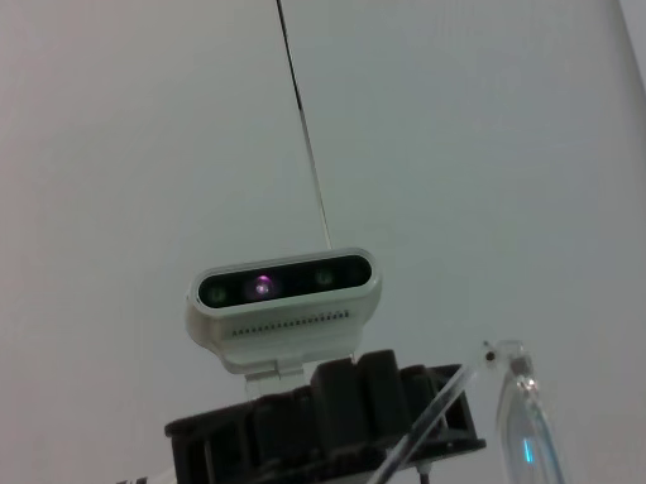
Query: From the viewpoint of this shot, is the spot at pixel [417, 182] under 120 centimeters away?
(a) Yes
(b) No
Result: a
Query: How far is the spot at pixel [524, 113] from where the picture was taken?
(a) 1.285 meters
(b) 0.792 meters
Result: b
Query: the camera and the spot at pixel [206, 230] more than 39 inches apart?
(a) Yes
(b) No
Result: b
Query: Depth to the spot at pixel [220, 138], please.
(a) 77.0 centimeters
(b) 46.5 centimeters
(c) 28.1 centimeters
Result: a
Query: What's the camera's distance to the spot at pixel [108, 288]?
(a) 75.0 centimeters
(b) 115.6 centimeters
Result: a
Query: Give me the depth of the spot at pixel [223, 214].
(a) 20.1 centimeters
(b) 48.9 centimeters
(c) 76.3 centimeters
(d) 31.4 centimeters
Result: c
